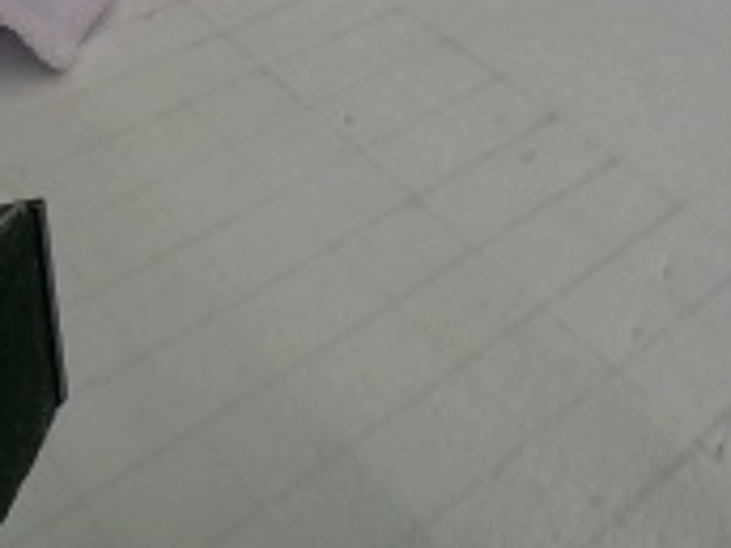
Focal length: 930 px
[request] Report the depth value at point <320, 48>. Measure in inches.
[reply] 9.6
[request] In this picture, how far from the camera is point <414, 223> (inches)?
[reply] 8.1
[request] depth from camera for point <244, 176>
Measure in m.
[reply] 0.211
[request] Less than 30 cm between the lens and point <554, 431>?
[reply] yep
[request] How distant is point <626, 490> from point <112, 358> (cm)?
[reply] 9.8
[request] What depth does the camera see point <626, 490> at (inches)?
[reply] 6.6
